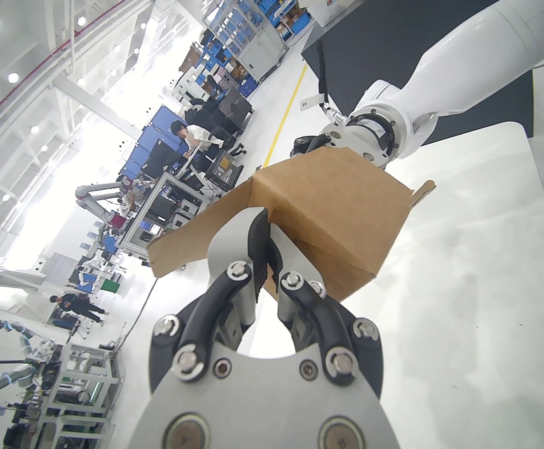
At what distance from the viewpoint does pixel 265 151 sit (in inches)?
115.85

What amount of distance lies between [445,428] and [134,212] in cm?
390.6

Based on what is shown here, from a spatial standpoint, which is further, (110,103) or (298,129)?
(110,103)

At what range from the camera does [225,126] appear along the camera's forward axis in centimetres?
418.4

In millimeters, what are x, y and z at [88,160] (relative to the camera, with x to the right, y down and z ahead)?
(-5922, -2216, 6467)

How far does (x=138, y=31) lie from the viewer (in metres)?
6.190

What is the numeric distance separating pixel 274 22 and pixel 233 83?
89.04 inches

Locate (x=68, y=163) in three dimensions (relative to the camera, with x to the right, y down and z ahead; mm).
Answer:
(-6477, -2098, 6278)

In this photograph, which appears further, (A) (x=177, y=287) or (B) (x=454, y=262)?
(A) (x=177, y=287)

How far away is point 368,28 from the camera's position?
69.1 cm

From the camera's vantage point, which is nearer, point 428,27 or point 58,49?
point 428,27

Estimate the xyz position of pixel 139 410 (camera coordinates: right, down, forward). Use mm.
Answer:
(-1428, 2086, 2122)

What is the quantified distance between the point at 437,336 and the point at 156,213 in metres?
3.688

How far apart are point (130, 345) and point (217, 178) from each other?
119.14 inches

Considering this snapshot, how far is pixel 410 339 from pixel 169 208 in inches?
150.50

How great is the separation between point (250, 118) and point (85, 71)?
5.891 meters

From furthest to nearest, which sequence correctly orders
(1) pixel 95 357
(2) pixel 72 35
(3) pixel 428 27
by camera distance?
1. (2) pixel 72 35
2. (1) pixel 95 357
3. (3) pixel 428 27

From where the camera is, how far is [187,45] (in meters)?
6.625

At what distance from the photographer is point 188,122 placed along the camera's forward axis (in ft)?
11.283

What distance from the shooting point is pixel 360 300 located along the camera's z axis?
0.435 m

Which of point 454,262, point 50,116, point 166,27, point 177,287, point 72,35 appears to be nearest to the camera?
point 454,262

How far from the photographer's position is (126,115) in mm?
6494

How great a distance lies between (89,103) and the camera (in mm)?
5683
